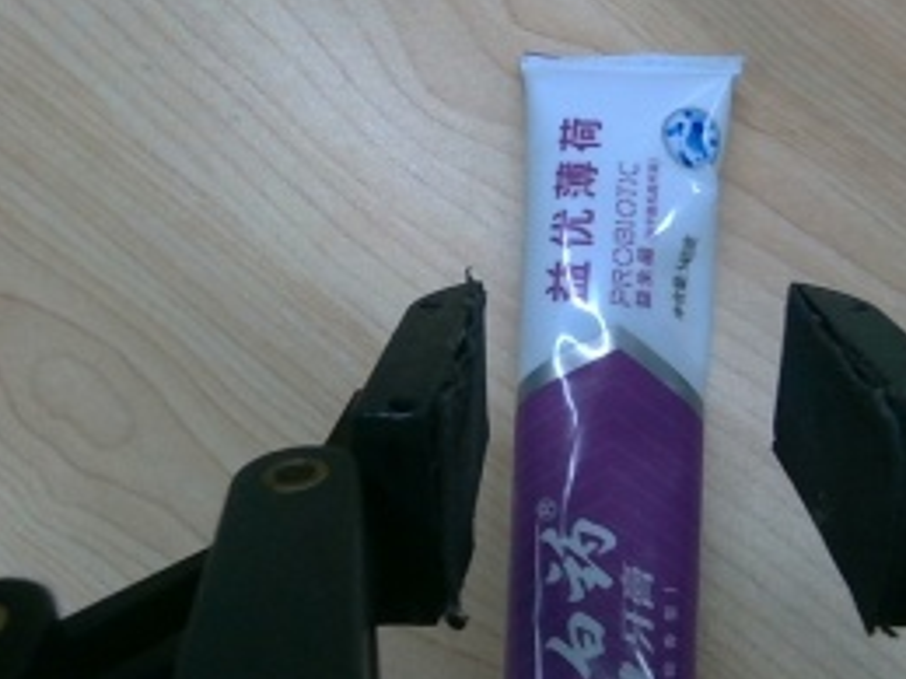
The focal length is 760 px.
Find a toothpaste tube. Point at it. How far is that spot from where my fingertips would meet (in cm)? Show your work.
Where the fingertips would meet: pixel (628, 338), depth: about 11.2 cm
Toothpaste tube: pixel (617, 383), depth: about 13.6 cm
Ahead = object depth - fingertip depth = 13.6 - 11.2 = 2.4 cm
Right of the fingertips: about 0.0 cm
Down from the fingertips: about 0.9 cm
Total distance = sqrt(ahead^2 + right^2 + down^2) = sqrt(2.4^2 + 0.0^2 + 0.9^2) = 2.6 cm
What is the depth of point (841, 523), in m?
0.080
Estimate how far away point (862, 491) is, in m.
0.076
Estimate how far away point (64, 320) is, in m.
0.155
